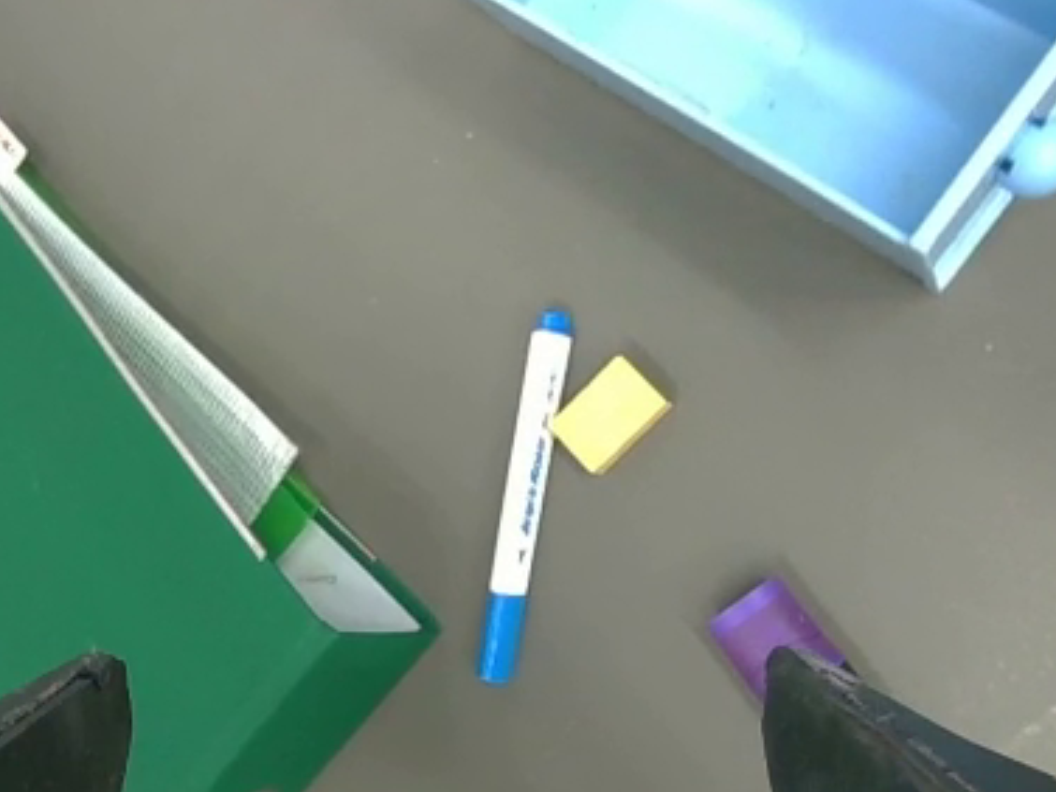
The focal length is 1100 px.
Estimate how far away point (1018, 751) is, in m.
0.309
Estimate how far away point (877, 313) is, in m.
0.322
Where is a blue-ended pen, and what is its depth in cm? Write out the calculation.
Location: (546, 366)
Edge pixels: (492, 684), (556, 310)
Size in pixels = √((556 - 492)² + (684 - 310)²) = 379 px
True size ≈ 12.5 cm
Depth = focal length × true size / size in pixels = 1100 × 12.5 / 379 = 36.3 cm
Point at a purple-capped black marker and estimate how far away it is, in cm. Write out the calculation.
Location: (765, 619)
Edge pixels: (736, 672), (812, 619)
Size in pixels = √((812 - 736)² + (672 - 619)²) = 93 px
True size ≈ 2.7 cm
Depth = focal length × true size / size in pixels = 1100 × 2.7 / 93 = 31.9 cm
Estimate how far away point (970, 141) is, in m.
0.307
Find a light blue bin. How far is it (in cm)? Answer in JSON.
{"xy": [877, 32], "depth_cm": 31.7}
